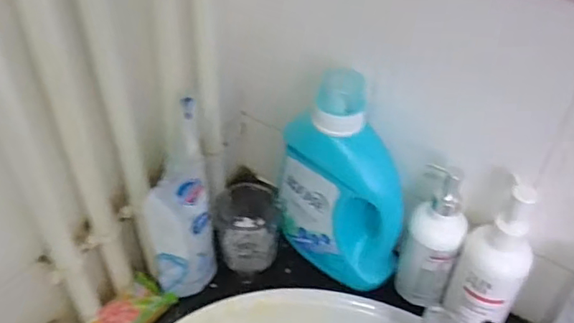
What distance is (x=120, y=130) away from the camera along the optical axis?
600 mm

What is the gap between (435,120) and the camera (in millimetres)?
617

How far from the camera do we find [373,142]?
0.63 meters

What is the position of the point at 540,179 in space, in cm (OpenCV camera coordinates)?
(26.2, 1.8, 57.3)

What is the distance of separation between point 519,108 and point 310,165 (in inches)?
9.41

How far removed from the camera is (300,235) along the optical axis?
72.4 cm

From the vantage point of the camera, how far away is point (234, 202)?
2.498 ft

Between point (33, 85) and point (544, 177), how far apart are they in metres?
0.50

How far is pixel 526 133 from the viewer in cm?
55.6

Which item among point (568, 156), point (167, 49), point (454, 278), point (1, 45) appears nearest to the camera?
point (1, 45)

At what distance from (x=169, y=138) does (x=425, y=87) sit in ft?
0.98

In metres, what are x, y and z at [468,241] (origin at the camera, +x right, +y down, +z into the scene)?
(0.204, 0.090, 0.624)

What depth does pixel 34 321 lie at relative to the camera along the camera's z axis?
0.62 m

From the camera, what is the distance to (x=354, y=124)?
24.14 inches

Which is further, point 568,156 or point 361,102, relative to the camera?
point 361,102

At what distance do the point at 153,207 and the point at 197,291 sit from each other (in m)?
0.16

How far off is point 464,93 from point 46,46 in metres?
0.41

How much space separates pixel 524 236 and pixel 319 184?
0.756ft

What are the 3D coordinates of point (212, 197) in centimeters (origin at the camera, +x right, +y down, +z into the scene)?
(-9.2, 4.5, 68.5)

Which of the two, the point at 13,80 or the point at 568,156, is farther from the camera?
the point at 568,156

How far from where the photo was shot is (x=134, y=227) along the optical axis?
68.5cm

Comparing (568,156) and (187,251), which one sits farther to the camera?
(187,251)

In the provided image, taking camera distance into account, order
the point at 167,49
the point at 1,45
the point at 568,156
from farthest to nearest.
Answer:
1. the point at 167,49
2. the point at 568,156
3. the point at 1,45
